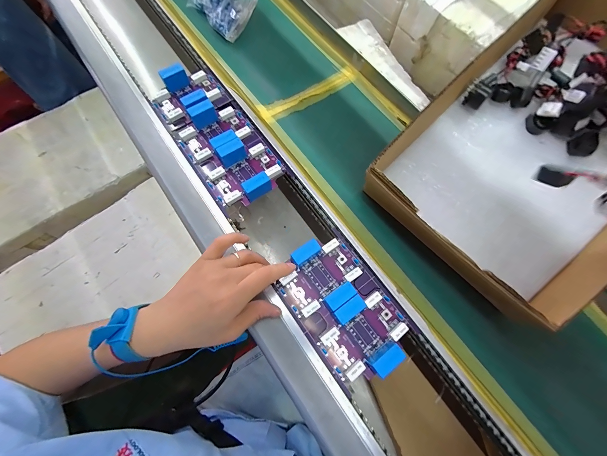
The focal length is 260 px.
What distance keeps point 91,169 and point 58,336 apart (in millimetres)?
491

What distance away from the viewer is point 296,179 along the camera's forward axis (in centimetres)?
37.1

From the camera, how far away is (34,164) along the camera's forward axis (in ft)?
2.046

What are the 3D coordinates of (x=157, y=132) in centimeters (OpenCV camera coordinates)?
(-21.0, -13.8, 37.4)

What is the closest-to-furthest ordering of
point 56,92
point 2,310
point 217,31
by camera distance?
point 217,31
point 2,310
point 56,92

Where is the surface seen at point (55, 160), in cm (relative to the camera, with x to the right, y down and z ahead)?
(-60.4, -16.3, 62.9)

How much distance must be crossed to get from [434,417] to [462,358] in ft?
0.496

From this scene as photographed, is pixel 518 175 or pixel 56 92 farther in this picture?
pixel 56 92

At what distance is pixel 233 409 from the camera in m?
0.390

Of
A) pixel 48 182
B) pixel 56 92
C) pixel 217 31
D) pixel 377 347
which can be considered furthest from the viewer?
pixel 56 92

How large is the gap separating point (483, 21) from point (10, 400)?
73.1 cm

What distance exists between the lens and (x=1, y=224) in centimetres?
57.1

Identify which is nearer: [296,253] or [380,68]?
[296,253]

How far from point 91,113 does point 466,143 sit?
835 millimetres

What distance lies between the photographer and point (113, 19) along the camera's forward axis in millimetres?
1145

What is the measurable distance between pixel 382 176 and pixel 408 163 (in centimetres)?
8.0

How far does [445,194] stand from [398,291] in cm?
13.8

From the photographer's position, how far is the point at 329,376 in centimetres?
28.0

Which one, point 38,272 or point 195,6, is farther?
point 38,272

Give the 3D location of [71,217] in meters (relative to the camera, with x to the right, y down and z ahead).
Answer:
(-0.549, -0.025, 0.611)

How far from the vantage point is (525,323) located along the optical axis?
0.271 metres

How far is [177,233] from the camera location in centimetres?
57.5

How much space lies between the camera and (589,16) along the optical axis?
32.3 cm
